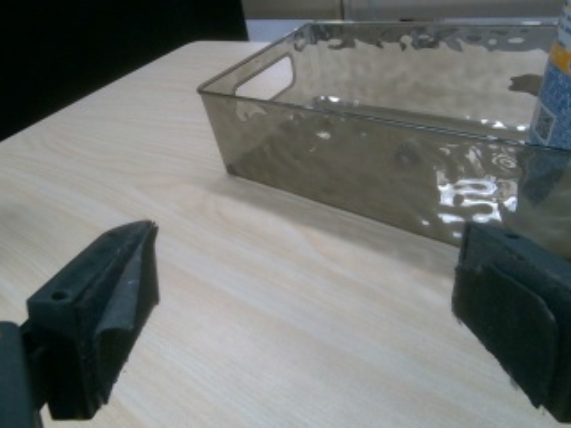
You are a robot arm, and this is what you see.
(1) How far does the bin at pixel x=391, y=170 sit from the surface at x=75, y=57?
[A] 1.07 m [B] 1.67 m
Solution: A
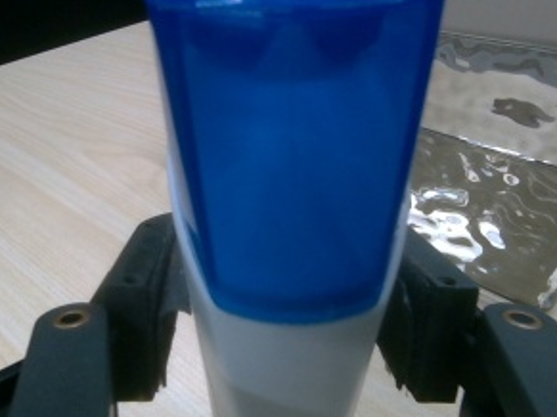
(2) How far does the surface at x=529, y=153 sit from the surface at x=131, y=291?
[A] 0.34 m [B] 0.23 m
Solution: A
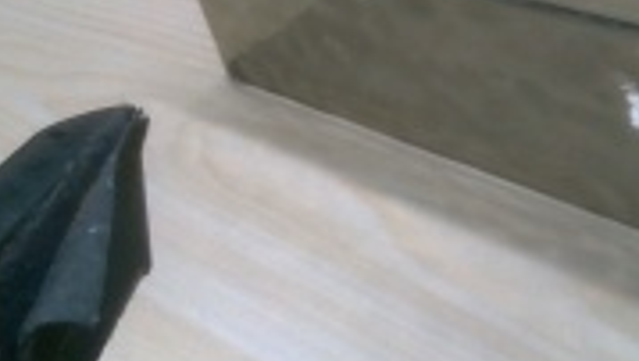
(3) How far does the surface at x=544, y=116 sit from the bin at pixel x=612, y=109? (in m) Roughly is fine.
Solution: 0.02 m
